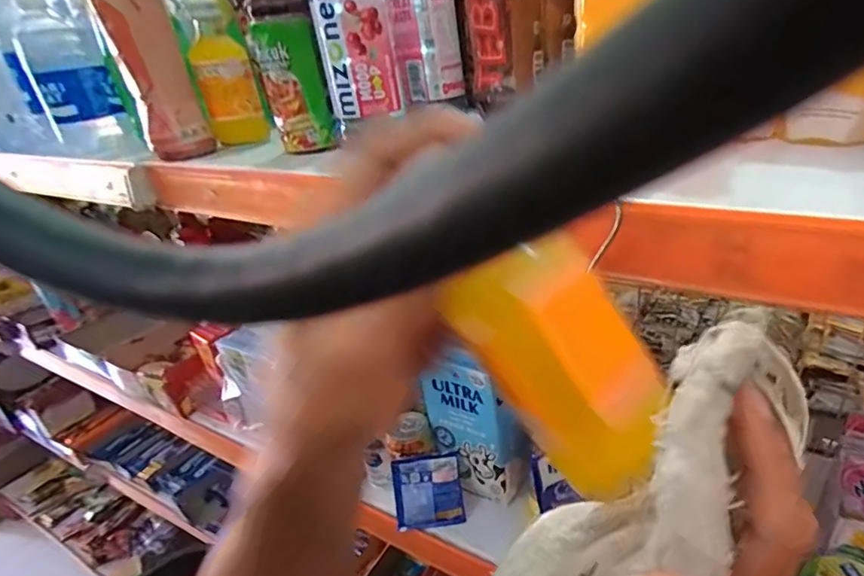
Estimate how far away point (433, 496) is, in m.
0.587
